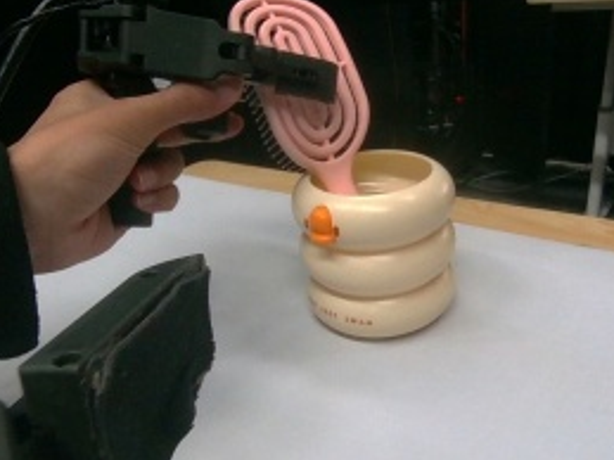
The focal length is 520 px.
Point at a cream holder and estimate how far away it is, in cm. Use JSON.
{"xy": [375, 233], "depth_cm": 29.0}
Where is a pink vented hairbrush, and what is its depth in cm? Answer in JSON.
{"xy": [321, 131], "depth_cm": 31.3}
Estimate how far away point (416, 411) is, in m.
0.277
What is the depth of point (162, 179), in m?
0.288
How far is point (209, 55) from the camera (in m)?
0.254
